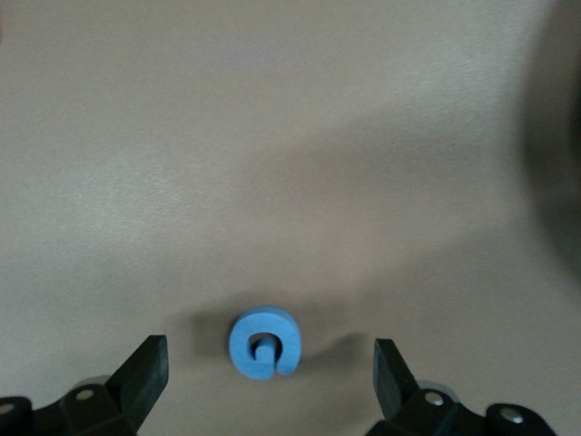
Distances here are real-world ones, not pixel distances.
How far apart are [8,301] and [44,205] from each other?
5.0 centimetres

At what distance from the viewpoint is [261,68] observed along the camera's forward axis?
0.484 ft

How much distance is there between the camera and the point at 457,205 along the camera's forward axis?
0.152m

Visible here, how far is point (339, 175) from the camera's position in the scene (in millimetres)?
152

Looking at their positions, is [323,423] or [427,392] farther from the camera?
[323,423]

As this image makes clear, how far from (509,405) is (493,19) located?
0.468 ft

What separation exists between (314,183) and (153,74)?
0.083m

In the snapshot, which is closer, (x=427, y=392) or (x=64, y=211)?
(x=427, y=392)

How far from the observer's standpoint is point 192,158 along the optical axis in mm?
153

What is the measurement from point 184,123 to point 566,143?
0.162 metres

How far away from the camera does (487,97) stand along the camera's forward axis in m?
0.146

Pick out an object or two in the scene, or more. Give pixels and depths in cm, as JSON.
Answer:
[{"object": "blue letter", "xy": [261, 341], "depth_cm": 15.8}]

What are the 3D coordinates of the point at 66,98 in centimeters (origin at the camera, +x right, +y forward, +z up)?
(-9.9, 15.2, 5.4)

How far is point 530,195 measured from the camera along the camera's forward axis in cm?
15.0

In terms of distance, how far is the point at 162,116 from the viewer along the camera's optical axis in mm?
151

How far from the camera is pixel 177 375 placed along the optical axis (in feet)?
0.545

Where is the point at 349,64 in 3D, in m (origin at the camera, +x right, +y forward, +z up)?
(0.023, 0.146, 0.065)

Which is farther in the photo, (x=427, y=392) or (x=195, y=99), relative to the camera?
(x=195, y=99)
